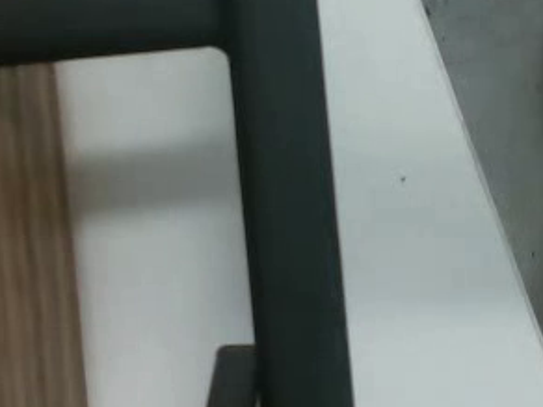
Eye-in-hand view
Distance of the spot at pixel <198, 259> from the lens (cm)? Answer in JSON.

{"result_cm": 24.8}

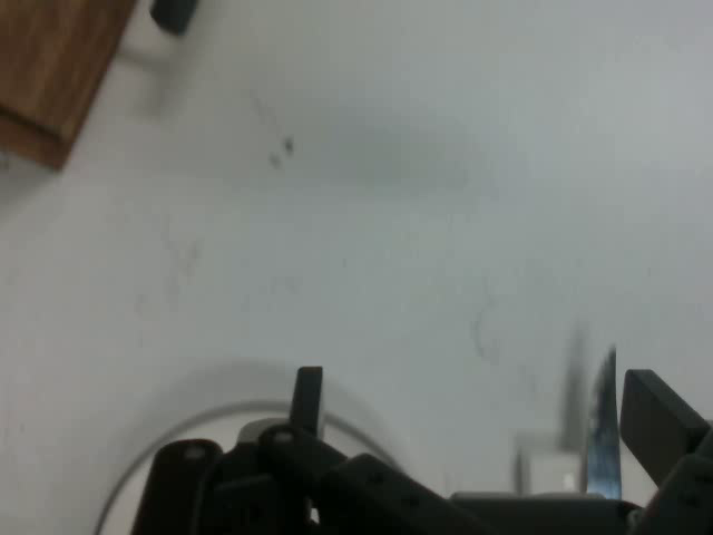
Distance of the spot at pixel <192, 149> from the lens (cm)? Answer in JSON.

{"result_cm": 38.8}

